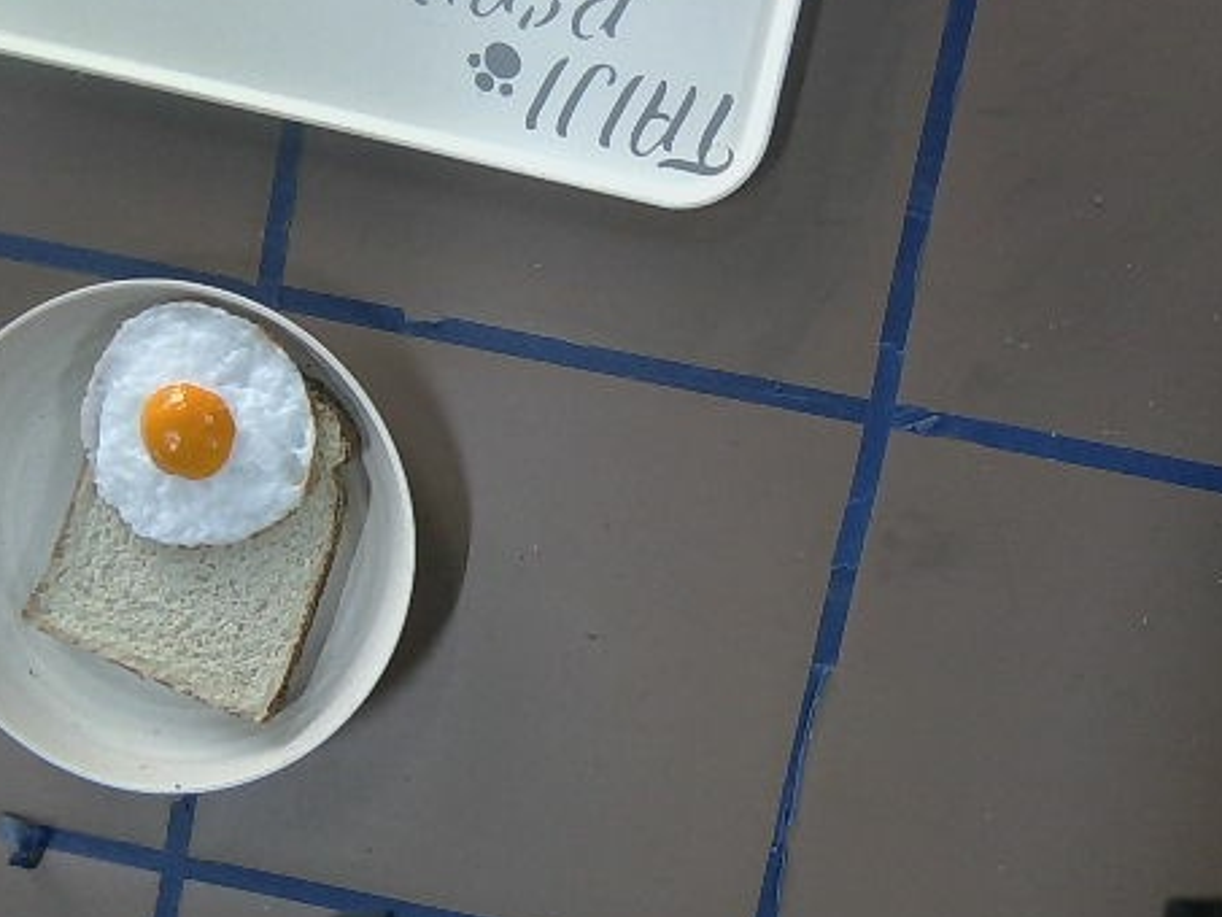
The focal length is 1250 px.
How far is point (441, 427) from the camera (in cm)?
49.1
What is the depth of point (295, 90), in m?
0.480
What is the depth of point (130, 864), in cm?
51.7
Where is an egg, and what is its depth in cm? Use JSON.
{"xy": [198, 419], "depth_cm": 46.1}
